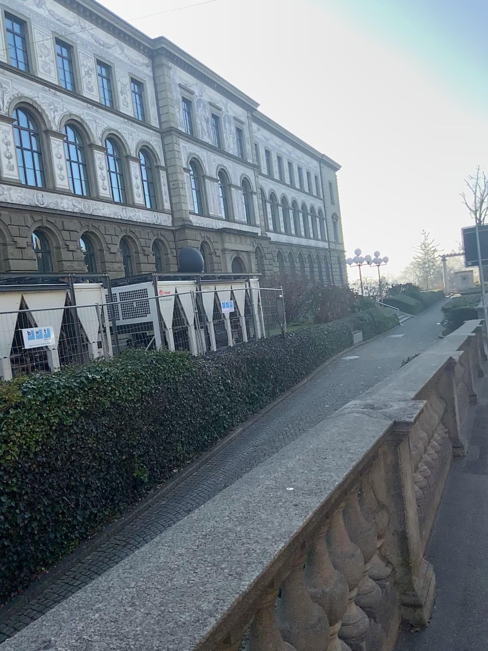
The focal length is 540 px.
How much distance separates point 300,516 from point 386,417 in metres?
1.29

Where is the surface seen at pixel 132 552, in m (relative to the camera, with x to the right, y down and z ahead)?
(-0.26, 0.55, 1.27)

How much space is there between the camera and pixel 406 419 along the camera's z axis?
266cm

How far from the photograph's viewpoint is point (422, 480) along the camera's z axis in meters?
3.06

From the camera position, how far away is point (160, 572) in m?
1.11

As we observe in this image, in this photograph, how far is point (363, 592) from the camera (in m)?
2.38

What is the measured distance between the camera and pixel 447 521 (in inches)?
153

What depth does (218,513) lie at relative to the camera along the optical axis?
144 cm

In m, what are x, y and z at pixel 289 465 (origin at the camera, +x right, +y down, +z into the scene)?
(0.16, 0.50, 1.84)

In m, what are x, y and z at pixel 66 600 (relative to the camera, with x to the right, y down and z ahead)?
(-0.35, 0.56, 1.07)

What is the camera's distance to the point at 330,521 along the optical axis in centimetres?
210

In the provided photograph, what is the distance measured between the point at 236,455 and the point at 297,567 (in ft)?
1.59

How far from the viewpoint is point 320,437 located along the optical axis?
7.26 feet

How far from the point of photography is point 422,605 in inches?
104
